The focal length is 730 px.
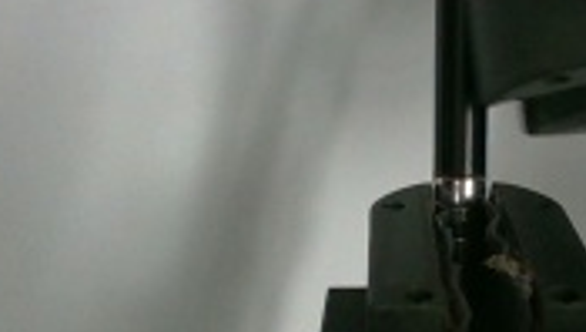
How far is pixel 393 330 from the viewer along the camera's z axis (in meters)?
0.076

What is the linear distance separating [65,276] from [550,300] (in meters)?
0.128

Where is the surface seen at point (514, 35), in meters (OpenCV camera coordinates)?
(0.022, -0.013, 0.072)

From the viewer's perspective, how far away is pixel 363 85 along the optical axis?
17.6cm

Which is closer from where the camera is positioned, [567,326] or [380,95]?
[567,326]

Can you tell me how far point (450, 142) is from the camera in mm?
91

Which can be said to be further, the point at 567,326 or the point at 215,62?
the point at 215,62

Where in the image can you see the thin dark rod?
(460, 8)

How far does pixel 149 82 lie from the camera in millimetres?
174

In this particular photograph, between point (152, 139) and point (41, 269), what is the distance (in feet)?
0.128

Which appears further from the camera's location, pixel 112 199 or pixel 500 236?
pixel 112 199

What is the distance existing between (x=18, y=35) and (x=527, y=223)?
0.127 metres

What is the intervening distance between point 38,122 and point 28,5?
0.026 m

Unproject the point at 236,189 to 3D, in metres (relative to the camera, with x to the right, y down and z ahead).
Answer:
(-0.013, 0.006, 0.175)

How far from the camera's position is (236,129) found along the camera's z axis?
175 millimetres

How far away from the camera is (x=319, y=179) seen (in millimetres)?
176

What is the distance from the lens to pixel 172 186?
0.573 ft

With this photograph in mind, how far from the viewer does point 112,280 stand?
0.175 meters
